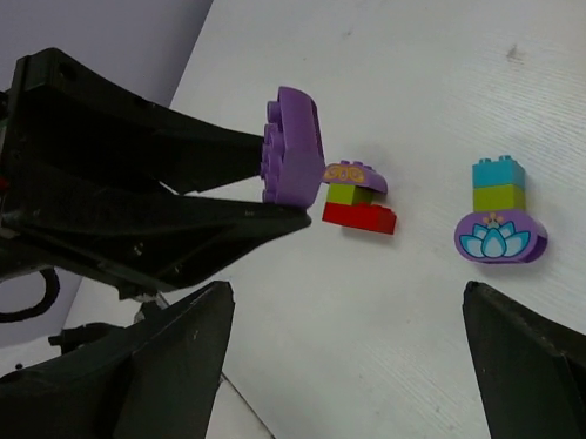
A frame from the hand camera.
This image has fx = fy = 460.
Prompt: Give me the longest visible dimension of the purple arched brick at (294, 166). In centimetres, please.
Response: roughly 5.1 cm

